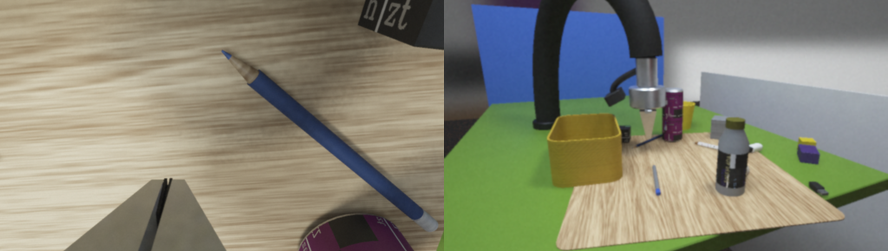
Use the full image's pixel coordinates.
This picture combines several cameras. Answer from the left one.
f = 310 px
the depth at the pen @ (331, 142) in cm?
Answer: 12.5cm
the depth at the point at (425, 98) in cm?
Answer: 12.5cm
the depth at the point at (410, 92) in cm?
Answer: 12.4cm
the depth at the point at (35, 132) in cm?
Answer: 12.7cm
the depth at the point at (433, 249) in cm?
Answer: 16.5cm
the depth at the point at (339, 108) in cm?
Answer: 12.6cm
Estimate how far from the lens the point at (391, 235) is. Measure in cm.
Answer: 13.6cm
